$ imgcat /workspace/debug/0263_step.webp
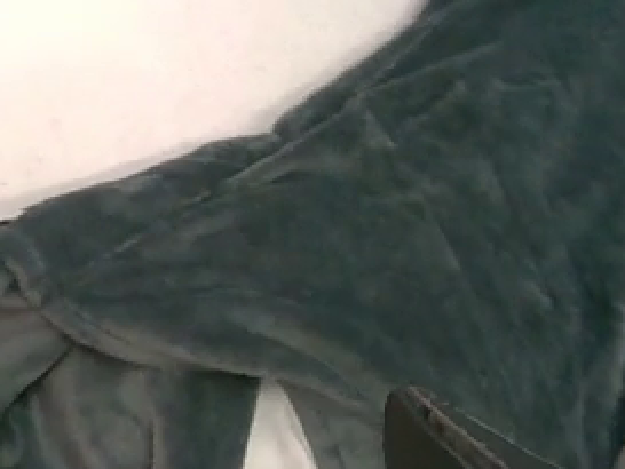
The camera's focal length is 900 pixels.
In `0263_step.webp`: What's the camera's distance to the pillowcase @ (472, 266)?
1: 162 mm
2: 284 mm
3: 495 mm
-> 3
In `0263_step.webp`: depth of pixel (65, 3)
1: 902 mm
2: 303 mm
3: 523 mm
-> 3
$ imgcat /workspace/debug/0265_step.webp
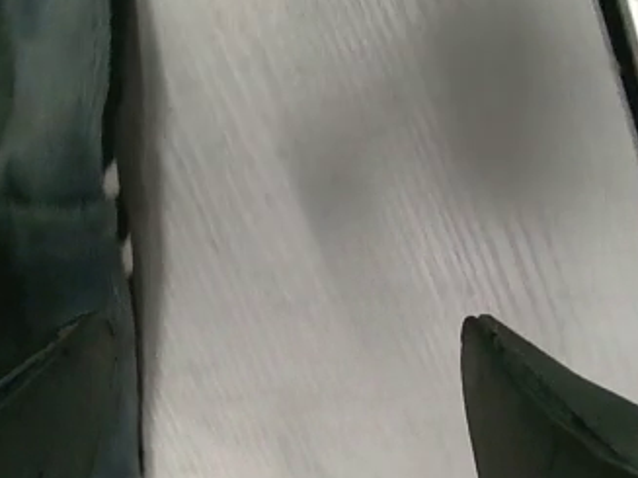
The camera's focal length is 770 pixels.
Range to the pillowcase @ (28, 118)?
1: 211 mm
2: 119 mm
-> 1
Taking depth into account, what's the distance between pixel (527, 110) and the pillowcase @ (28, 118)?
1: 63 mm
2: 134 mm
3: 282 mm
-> 2
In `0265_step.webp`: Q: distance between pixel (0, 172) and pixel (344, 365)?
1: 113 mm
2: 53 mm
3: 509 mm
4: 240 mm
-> 1
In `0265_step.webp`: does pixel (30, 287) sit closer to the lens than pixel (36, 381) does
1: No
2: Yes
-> 1
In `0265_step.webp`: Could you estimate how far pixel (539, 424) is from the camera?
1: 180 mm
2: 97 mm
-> 2
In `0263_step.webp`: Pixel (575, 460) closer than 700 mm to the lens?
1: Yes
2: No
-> 1
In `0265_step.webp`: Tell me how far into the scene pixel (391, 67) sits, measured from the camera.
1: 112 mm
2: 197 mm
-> 2
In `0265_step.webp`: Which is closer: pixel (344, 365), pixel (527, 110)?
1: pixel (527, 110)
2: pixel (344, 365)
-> 1
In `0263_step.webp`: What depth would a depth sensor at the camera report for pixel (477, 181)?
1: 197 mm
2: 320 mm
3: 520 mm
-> 3
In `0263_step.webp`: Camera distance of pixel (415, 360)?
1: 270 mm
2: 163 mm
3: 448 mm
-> 3
